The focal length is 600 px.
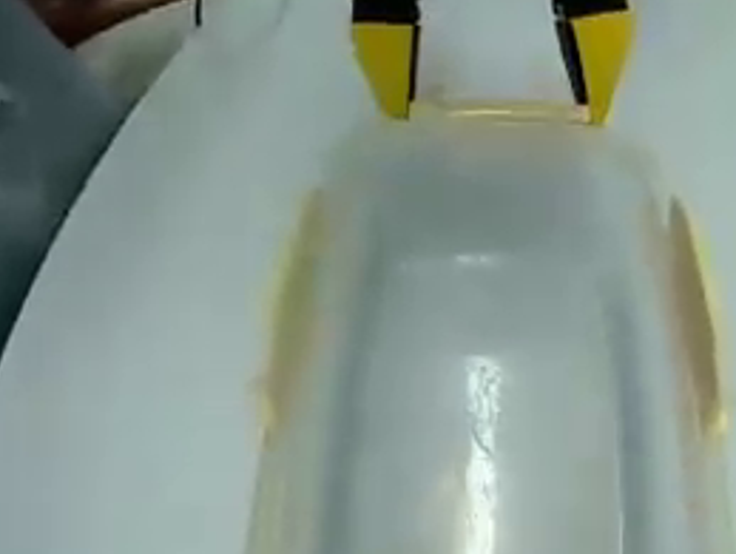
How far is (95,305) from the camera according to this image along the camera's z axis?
0.271 metres

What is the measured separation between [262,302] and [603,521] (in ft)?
0.531

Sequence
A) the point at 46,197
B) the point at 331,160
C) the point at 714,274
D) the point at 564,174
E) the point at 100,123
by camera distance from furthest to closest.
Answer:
1. the point at 100,123
2. the point at 46,197
3. the point at 331,160
4. the point at 564,174
5. the point at 714,274

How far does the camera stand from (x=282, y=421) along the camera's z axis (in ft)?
0.711

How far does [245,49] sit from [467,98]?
0.580 feet

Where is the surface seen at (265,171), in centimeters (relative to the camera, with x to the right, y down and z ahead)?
(-5.4, -5.6, 31.1)

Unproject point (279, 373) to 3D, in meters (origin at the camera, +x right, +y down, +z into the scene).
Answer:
(-0.035, 0.037, 0.230)

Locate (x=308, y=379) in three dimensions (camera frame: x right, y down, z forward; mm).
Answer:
(-23, 38, 225)

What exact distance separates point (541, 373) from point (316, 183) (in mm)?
149

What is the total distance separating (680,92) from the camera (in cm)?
32.9

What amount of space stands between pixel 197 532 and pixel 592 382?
0.154m

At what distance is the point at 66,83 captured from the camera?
1.180 feet

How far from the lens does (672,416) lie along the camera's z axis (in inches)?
7.61

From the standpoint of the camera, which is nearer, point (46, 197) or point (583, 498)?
point (583, 498)

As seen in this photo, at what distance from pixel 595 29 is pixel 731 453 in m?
0.162

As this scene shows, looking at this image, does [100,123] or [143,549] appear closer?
[143,549]

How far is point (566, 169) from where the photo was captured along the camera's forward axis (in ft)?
0.933

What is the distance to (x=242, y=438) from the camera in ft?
0.704

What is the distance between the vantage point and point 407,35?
0.200 m

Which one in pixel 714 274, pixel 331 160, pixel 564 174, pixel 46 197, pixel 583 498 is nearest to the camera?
pixel 583 498

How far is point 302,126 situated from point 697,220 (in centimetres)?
21.4

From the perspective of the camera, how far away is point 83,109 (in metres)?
0.369

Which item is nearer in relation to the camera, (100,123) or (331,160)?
(331,160)
